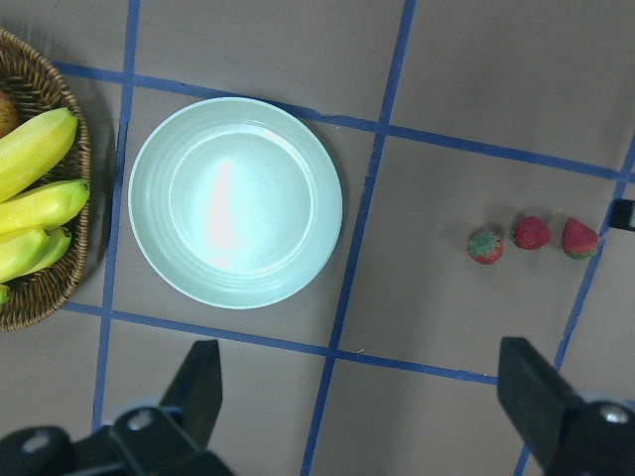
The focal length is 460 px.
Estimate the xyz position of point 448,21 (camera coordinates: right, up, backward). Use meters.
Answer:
(0.110, 0.192, -0.413)

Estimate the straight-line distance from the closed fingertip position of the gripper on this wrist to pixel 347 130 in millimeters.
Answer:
308

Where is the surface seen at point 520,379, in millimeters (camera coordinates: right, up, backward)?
(53, -39, -127)

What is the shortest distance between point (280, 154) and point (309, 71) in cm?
7.9

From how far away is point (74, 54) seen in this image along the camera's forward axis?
1.375 feet

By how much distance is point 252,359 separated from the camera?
0.491 metres

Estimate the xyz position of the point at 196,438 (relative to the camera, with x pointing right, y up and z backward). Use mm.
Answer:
(-32, -50, -115)

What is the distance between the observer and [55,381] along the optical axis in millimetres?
498

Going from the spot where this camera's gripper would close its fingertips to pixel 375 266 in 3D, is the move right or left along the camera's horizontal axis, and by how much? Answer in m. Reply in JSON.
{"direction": "right", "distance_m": 0.039}

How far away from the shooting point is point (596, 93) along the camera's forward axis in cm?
42.7

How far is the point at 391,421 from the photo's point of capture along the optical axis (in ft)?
1.670

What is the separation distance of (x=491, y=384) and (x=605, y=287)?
0.505ft

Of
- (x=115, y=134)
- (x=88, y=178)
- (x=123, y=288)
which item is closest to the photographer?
(x=88, y=178)

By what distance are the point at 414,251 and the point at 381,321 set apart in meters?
0.082

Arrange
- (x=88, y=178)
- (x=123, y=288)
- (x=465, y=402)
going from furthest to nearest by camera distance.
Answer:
(x=465, y=402)
(x=123, y=288)
(x=88, y=178)

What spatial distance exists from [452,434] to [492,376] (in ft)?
0.267

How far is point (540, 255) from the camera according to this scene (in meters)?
0.464

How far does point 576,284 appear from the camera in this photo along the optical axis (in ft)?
1.547

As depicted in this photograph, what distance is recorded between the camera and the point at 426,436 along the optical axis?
20.22 inches

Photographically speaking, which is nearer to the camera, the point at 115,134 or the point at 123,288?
the point at 115,134

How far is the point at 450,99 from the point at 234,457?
1.456ft

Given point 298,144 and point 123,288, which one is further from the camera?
point 123,288

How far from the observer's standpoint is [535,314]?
1.570 feet

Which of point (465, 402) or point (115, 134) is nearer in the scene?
point (115, 134)

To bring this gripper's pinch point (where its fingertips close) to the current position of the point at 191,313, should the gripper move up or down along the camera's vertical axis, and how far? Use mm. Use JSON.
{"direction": "down", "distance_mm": 41}

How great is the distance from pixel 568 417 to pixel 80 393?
52.6 cm

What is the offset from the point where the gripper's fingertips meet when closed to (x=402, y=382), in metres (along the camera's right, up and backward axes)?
(0.071, -0.118, -0.338)
